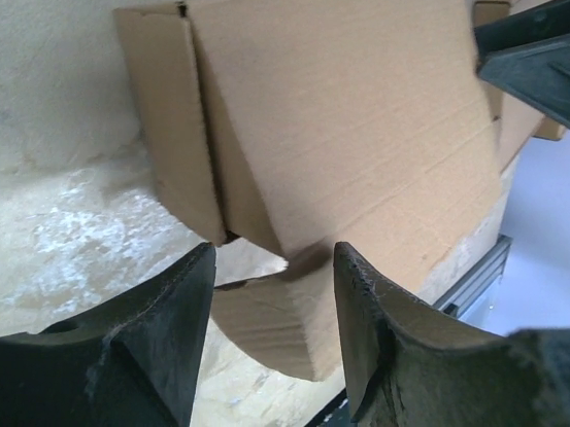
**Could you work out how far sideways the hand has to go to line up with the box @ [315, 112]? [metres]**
0.016 right

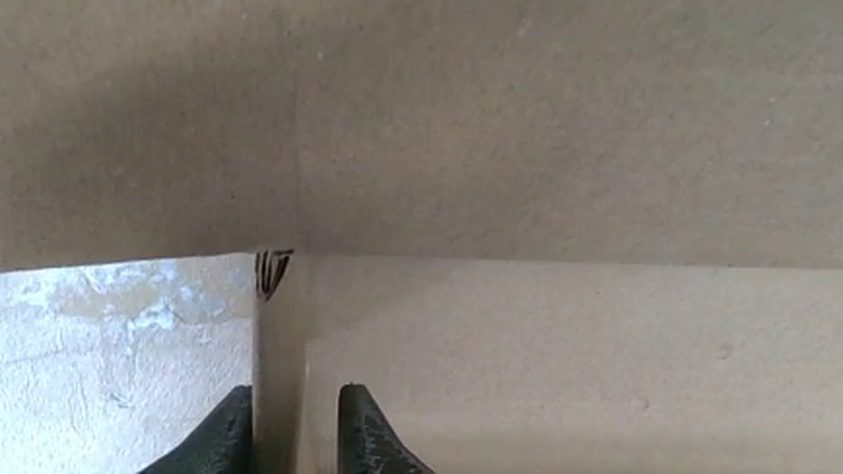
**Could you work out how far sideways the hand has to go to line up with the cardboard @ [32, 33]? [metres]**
0.024 left

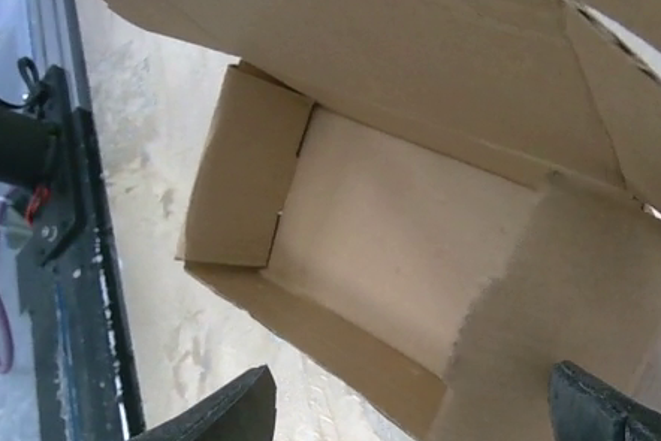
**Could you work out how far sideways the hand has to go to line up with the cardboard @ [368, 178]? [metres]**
0.019 left

